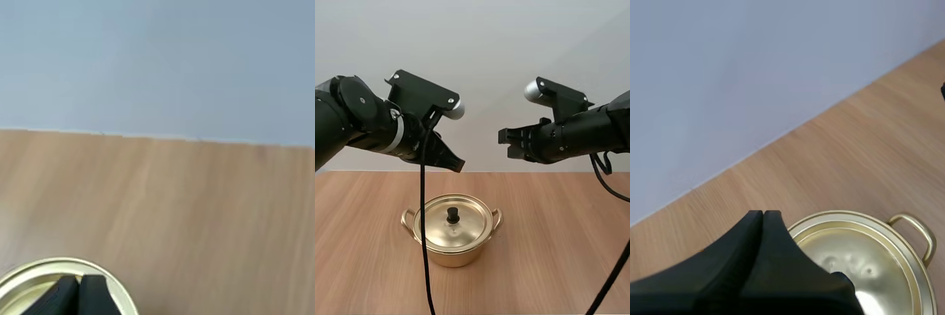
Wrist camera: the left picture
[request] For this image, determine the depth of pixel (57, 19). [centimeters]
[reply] 38.3
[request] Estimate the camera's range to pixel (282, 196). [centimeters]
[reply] 38.5
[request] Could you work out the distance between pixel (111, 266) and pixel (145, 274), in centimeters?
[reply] 4.0
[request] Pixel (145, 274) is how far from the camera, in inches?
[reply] 14.6
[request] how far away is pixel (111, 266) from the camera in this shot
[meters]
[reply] 0.386
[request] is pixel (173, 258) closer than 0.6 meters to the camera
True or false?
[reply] true
